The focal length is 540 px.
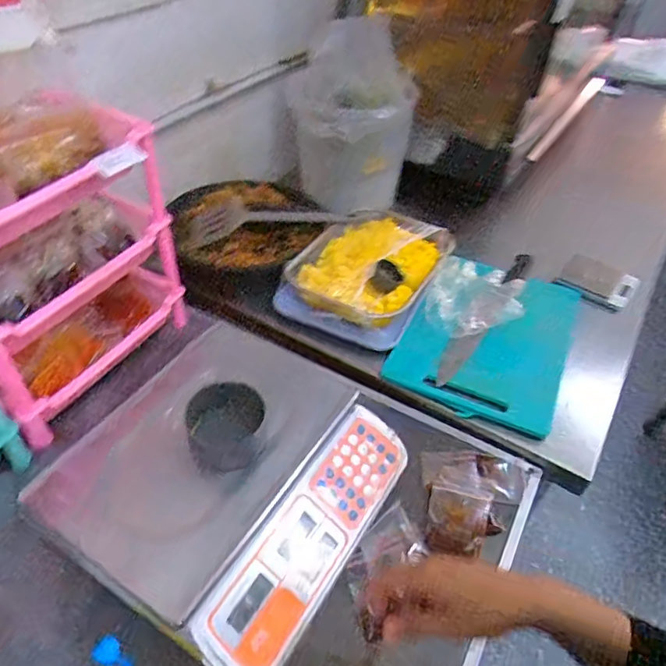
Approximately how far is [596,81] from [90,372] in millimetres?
1603

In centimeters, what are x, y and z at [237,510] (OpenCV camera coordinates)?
(-10.8, 20.1, 61.3)

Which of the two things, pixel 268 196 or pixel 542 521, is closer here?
pixel 542 521

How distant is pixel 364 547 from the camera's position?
61.8 centimetres

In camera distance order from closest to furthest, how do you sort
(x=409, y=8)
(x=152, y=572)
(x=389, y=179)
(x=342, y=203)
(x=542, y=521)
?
1. (x=152, y=572)
2. (x=542, y=521)
3. (x=409, y=8)
4. (x=389, y=179)
5. (x=342, y=203)

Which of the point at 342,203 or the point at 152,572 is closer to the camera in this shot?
the point at 152,572

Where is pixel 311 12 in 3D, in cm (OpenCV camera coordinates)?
(-3.6, -53.2, 89.5)

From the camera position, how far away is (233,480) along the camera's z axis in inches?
24.55

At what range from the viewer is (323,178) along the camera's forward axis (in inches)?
50.05

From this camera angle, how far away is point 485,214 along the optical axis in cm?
140.4

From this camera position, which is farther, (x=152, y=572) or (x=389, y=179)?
(x=389, y=179)

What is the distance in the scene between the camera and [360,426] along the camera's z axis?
0.69 metres

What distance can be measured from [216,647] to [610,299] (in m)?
0.83

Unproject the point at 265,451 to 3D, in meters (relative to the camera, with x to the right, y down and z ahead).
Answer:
(-0.079, 0.140, 0.636)

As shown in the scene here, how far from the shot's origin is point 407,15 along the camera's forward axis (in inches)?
43.13

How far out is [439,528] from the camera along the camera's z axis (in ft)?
2.17

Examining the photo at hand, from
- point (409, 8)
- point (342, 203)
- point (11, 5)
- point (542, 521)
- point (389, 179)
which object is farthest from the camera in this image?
point (342, 203)

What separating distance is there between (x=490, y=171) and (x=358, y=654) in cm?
105.0

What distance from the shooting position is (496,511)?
673 millimetres

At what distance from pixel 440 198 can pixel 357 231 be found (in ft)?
1.13

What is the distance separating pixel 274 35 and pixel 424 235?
44.7 centimetres

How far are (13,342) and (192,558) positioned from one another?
32.0 centimetres

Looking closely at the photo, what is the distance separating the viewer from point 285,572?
0.57 meters
